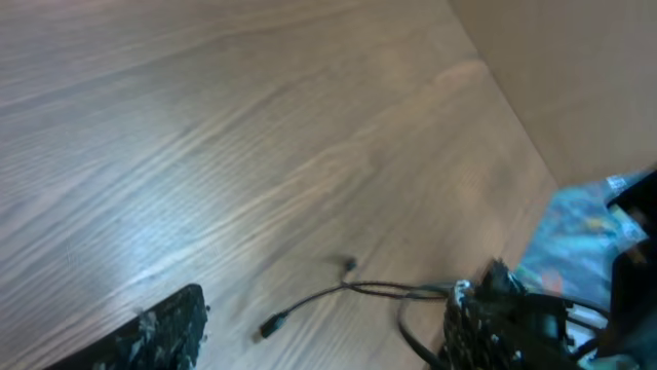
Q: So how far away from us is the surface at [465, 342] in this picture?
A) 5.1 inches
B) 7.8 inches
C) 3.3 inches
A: C)
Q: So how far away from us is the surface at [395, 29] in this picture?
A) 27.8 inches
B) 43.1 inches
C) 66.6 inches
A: A)
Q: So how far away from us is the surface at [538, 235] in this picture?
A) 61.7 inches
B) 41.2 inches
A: B)
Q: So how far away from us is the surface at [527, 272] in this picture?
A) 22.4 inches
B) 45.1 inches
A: B)
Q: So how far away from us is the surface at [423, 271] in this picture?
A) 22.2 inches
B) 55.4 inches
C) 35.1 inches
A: A)
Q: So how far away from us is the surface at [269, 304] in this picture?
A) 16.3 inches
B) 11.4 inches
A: A)
